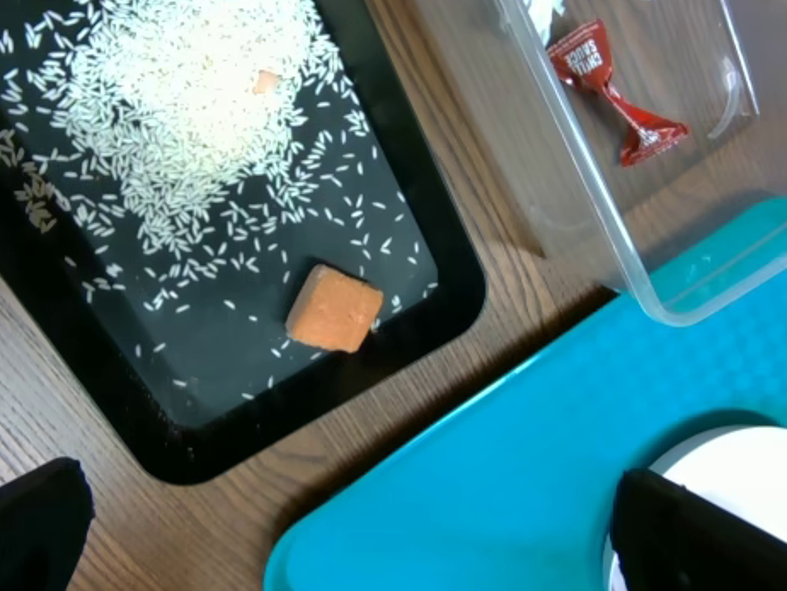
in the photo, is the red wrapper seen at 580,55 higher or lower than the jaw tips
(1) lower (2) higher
(2) higher

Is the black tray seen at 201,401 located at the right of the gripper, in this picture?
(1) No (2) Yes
(1) No

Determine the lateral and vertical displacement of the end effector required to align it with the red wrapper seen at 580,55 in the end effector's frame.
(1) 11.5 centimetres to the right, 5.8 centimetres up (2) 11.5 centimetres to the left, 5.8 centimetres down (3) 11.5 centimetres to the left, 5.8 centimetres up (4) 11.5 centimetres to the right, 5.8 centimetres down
(1) 11.5 centimetres to the right, 5.8 centimetres up

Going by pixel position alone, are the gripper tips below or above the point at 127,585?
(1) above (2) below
(1) above

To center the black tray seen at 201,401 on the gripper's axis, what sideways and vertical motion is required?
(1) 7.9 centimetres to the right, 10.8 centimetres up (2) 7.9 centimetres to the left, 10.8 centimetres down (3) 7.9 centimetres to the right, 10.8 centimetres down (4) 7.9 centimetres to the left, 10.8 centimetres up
(2) 7.9 centimetres to the left, 10.8 centimetres down

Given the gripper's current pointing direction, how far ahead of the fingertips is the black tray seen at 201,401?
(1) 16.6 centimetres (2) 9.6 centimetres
(1) 16.6 centimetres

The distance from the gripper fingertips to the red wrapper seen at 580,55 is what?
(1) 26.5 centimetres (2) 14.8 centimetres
(1) 26.5 centimetres

